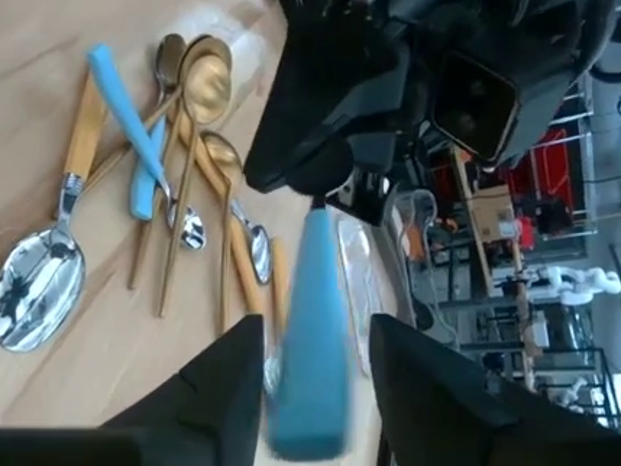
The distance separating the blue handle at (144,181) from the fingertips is 22.8 cm.
